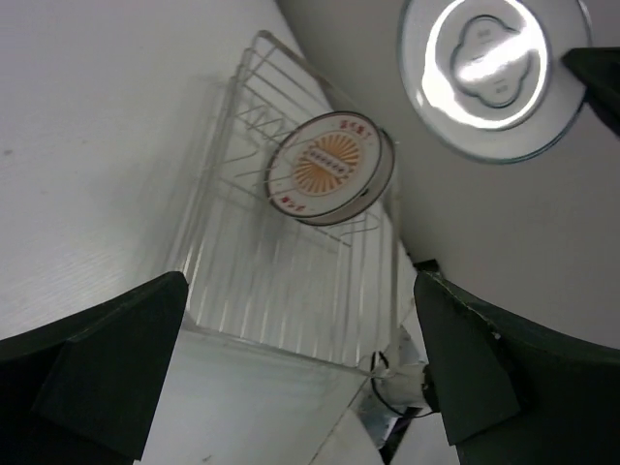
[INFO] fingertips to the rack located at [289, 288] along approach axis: 8 in.
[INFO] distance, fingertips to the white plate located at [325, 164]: 16 in.
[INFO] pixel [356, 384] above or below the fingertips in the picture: Below.
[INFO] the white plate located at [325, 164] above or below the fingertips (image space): Above.
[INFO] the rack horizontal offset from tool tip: Left: 1 in.
